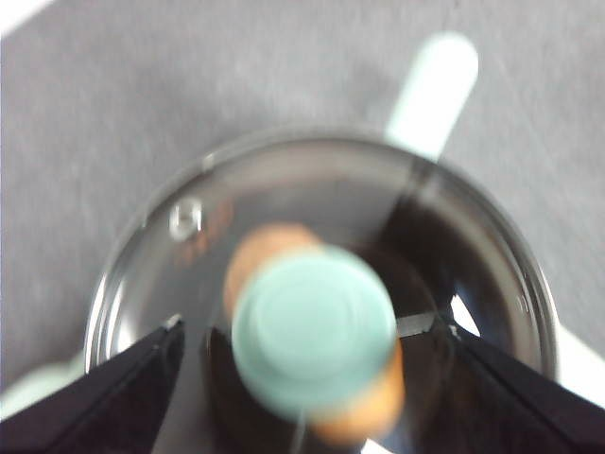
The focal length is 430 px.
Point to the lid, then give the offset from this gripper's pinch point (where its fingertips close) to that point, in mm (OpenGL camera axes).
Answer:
(311, 190), offset (0, 45, -57)

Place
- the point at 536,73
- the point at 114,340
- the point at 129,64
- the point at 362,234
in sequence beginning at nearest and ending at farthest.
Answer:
the point at 114,340, the point at 362,234, the point at 536,73, the point at 129,64

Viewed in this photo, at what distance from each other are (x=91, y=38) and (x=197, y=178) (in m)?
0.301

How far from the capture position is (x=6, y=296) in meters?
0.310

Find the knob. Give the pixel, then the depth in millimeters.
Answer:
(314, 327), 110 millimeters

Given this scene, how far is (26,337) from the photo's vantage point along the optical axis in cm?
30.0

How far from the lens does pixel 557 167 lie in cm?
30.9

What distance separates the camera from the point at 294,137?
17.1 cm

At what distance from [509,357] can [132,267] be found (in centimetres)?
13.1

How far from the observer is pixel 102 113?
353 mm

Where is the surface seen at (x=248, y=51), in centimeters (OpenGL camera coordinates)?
(-5.2, 14.8, -36.3)

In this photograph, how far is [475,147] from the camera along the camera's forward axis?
1.044 ft

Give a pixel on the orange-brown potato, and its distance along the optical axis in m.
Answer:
[269,248], 0.171 m

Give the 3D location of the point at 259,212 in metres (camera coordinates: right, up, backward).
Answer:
(-0.021, 0.006, -0.179)

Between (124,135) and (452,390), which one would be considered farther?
(124,135)

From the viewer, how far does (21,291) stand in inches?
12.22

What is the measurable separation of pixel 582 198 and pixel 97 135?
1.205 feet

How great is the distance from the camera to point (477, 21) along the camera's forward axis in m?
0.353

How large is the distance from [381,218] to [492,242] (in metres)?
0.045

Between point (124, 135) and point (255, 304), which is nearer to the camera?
point (255, 304)
